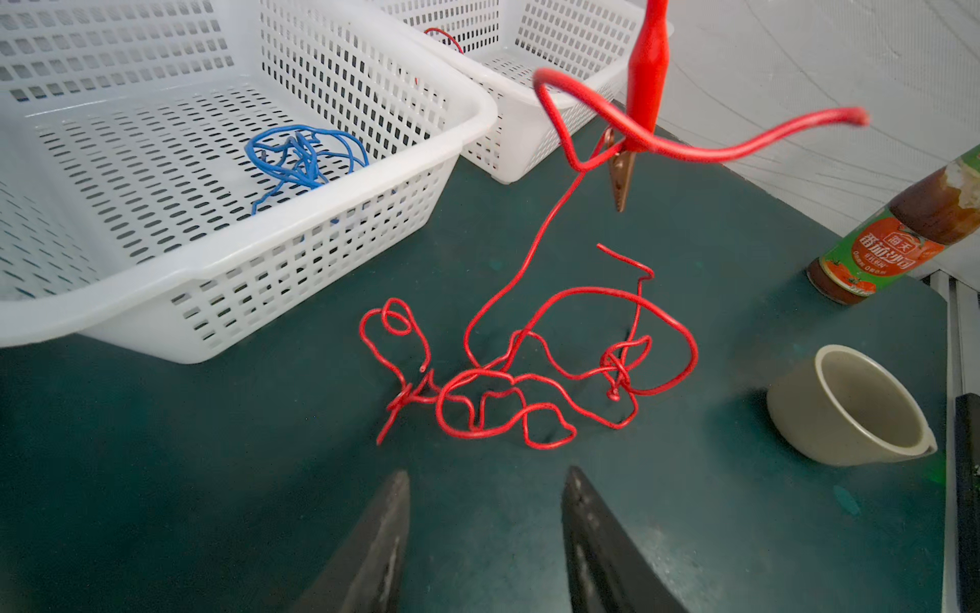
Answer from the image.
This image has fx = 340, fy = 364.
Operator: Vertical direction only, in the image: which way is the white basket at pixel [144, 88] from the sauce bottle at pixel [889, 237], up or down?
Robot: Up
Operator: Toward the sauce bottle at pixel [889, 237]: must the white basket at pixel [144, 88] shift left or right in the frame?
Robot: Right
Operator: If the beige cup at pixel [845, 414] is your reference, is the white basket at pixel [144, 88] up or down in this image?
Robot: Up
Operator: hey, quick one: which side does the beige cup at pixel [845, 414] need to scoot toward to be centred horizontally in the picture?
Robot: Left
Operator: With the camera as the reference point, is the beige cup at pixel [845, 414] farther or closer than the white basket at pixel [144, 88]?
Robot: Closer
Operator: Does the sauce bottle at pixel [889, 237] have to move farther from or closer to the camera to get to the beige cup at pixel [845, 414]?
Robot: Closer
